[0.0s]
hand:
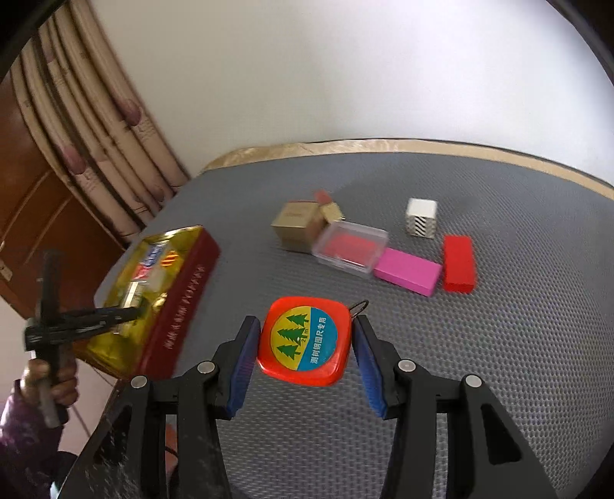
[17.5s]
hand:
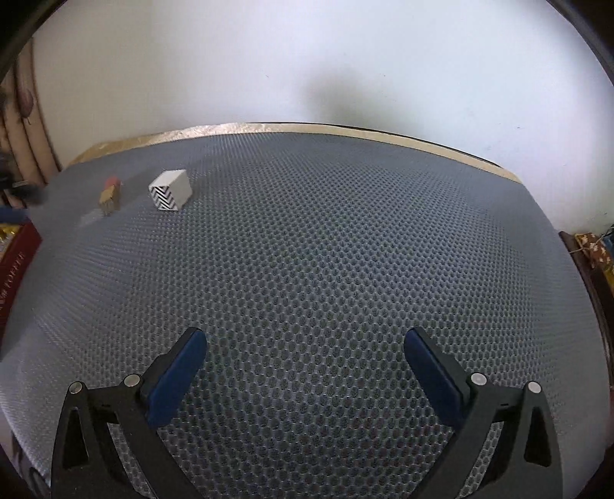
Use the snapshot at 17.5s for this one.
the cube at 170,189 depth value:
19.7 cm.
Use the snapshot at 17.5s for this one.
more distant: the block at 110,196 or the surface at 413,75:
The surface at 413,75.
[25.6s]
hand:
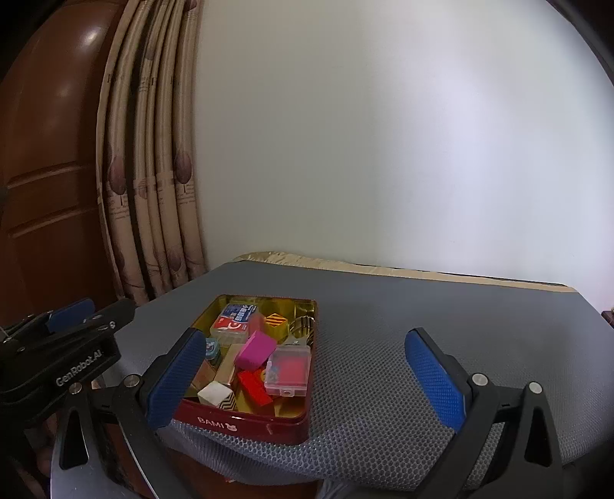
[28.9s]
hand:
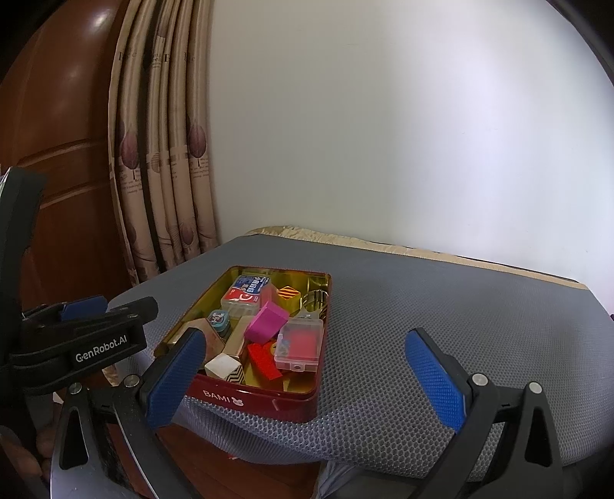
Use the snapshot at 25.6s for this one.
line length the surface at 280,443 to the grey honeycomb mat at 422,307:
38.2 cm.
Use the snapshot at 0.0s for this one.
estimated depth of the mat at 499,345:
14.1 cm.
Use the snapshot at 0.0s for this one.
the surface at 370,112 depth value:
40.3 cm.
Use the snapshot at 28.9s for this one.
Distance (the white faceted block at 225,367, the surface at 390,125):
65.4 cm.
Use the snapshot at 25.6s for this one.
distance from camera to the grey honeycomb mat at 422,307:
44.5 cm.
